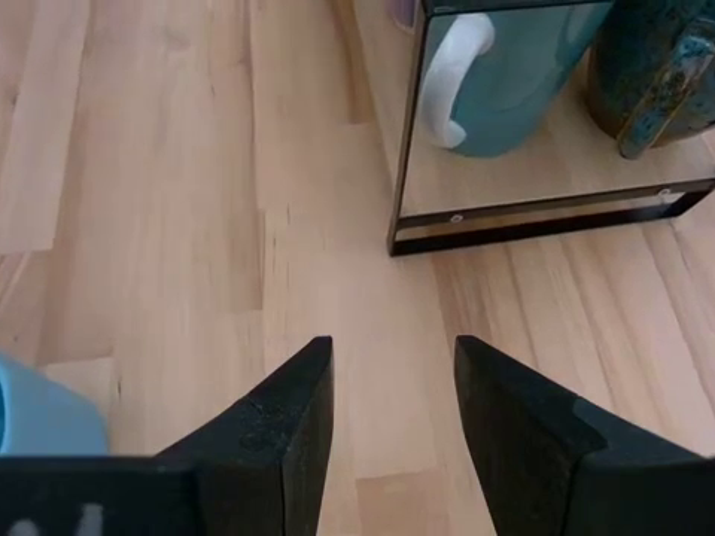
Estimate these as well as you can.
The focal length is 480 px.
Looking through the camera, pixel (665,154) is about 291 mm away.
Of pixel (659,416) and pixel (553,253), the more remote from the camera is pixel (553,253).
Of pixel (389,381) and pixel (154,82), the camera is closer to pixel (389,381).
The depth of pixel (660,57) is 219 mm.
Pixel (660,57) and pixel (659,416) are 194 mm apart.
